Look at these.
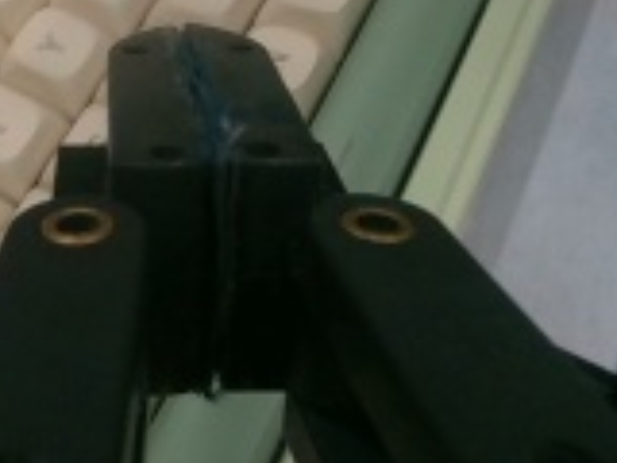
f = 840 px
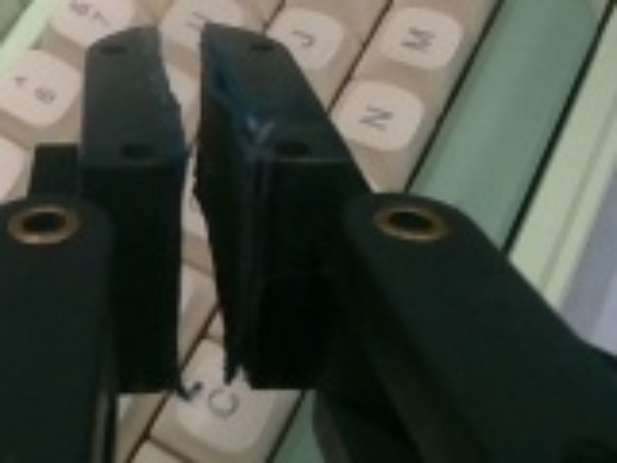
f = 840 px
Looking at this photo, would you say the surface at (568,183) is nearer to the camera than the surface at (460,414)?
No
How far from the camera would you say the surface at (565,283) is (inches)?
About 5.9 inches
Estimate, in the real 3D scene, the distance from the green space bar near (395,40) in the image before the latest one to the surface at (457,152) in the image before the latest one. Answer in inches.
About 0.9 inches
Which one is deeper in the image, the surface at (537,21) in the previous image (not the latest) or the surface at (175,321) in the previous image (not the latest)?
The surface at (537,21) in the previous image (not the latest)
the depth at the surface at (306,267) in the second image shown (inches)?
About 3.0 inches
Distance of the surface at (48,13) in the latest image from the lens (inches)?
About 6.3 inches
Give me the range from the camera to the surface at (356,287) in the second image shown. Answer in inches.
About 2.6 inches
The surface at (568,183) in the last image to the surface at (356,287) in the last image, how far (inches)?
About 3.9 inches
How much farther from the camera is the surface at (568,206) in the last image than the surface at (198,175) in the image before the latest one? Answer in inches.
3.1 inches
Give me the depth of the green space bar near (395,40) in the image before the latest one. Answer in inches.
About 6.1 inches
